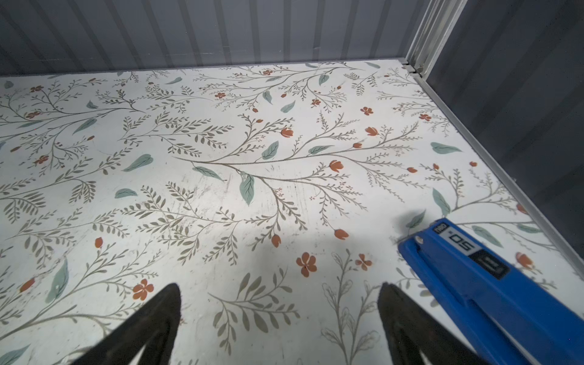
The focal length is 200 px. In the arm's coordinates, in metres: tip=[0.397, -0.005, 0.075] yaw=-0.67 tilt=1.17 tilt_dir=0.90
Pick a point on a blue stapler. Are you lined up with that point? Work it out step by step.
Blue stapler: pixel (509, 318)
Going straight down, the gripper lands at: (283, 319)
Error right in the picture ≈ 0.126 m
Error up in the picture ≈ -0.002 m
Picture right, in the arm's axes = (cos(yaw), sin(yaw)) = (cos(-0.67), sin(-0.67)) = (0.784, -0.621)
Picture up, in the arm's axes = (-sin(yaw), cos(yaw)) = (0.621, 0.784)
Move = error right · picture right + error up · picture up = 0.126 · (0.784, -0.621) + (-0.002) · (0.621, 0.784) = (0.098, -0.080) m
Target = tip + move = (0.397, -0.005) + (0.098, -0.080) = (0.495, -0.085) m
Distance to move = √(0.098² + (-0.080)²) = 0.127 m
Lined up (within 0.02 m)? 0.127 ≥ 0.02, so no
